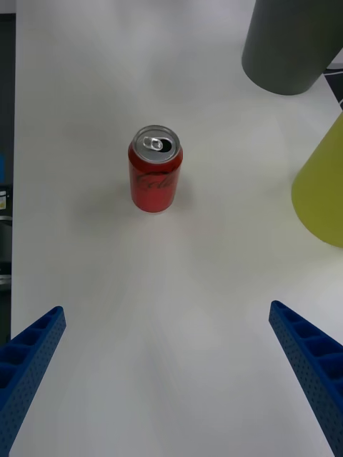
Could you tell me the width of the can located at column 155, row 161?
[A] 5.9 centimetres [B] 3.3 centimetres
A

